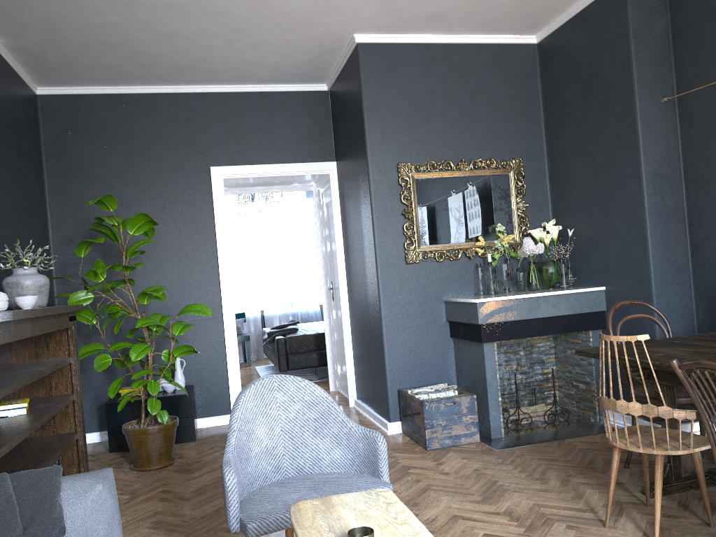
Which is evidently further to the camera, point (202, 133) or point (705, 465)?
point (202, 133)

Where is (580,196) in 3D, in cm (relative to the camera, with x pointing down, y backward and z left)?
(-61, -462, -165)

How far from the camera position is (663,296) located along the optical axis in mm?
3961

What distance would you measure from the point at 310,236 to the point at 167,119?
542 centimetres

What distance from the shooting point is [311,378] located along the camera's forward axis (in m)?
7.63

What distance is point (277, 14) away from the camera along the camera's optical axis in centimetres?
418

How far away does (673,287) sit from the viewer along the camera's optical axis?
398 cm

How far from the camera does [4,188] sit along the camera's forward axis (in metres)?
4.13

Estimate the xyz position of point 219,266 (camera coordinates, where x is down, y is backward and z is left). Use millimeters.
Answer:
(-103, -5470, 1218)

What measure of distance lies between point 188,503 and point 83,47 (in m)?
3.23

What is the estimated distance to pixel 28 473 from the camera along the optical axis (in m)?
1.93

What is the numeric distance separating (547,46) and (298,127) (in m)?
2.23

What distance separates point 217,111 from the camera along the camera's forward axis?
18.1ft

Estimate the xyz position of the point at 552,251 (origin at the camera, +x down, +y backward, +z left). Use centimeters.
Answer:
(-22, -501, -157)

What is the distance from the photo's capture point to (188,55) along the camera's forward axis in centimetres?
476

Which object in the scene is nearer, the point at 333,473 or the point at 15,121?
the point at 333,473

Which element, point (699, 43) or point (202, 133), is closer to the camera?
point (699, 43)

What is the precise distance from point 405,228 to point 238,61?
6.31 feet

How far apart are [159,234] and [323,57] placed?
2.05 meters

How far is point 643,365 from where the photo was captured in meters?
2.66

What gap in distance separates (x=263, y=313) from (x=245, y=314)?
1.36 ft

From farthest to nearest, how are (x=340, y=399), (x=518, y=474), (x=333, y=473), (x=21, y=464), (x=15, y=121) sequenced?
(x=340, y=399)
(x=15, y=121)
(x=518, y=474)
(x=21, y=464)
(x=333, y=473)

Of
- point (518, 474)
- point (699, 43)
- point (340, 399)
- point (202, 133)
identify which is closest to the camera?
point (518, 474)
